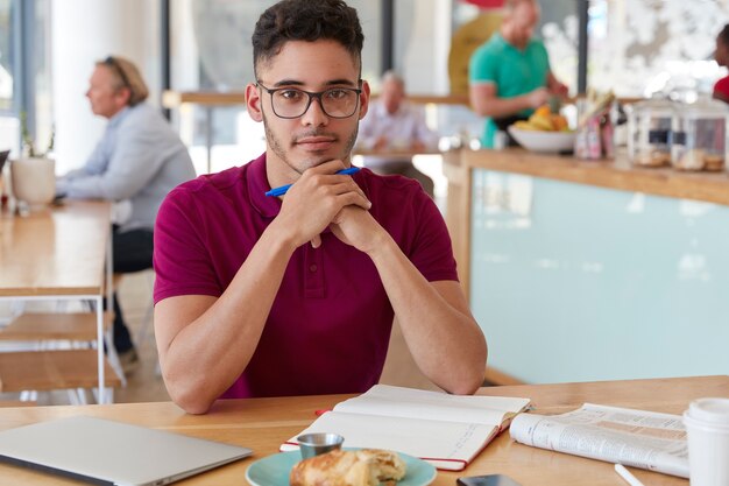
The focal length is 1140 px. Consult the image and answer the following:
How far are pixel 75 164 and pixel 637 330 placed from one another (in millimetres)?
4564

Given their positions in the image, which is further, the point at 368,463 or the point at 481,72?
the point at 481,72

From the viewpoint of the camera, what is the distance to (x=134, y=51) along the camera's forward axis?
715cm

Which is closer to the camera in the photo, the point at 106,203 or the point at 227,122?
the point at 106,203

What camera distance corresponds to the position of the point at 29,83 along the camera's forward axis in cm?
855

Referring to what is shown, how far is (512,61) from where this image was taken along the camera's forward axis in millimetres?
5066

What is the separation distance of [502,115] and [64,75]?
3.19m

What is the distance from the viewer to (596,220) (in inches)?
142

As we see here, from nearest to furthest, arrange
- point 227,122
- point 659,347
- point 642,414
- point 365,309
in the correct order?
point 642,414, point 365,309, point 659,347, point 227,122

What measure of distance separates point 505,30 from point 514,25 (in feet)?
0.15

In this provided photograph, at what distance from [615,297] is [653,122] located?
572 mm

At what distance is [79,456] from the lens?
4.14 ft

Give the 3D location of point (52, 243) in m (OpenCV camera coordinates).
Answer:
(-0.87, 0.00, 3.17)

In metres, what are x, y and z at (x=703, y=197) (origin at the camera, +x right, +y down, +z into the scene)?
(0.92, -0.12, 3.10)

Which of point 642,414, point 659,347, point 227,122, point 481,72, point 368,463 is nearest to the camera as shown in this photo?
point 368,463

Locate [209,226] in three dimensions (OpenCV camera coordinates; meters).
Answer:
(-0.24, -0.03, 1.76)

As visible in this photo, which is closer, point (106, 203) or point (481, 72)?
point (106, 203)

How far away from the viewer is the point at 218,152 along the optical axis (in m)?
8.70

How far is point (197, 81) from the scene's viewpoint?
8.73 metres

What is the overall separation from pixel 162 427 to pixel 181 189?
48 cm

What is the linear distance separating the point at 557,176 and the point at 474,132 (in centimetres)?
548

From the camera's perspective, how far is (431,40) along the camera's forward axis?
928cm

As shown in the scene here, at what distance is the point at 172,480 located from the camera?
1.21m
